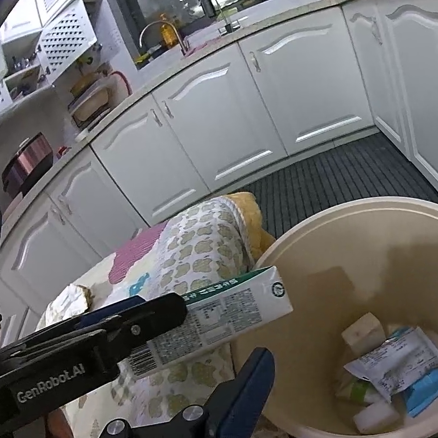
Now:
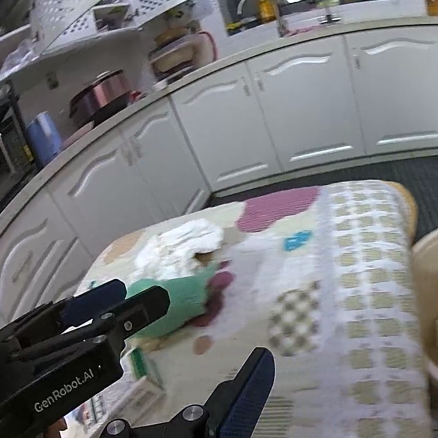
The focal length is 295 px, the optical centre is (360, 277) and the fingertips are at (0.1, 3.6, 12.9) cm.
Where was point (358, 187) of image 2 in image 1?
[194, 212]
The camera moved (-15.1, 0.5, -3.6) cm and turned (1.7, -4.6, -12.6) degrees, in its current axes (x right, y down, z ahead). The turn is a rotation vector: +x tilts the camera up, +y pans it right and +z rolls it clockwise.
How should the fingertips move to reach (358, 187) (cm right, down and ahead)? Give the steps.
Same point in image 1: (194, 212)
Lens distortion: too large to triangulate
Estimated depth ≈ 35.4 cm
Right of the camera ≈ -0.2 cm
Down from the camera ≈ -11.1 cm
Offset = (right, down, depth) − fingertips = (-0.2, -11.1, 35.4) − (0.1, 3.6, 12.9) = (-0.3, -14.7, 22.5) cm
Between the fingers? no
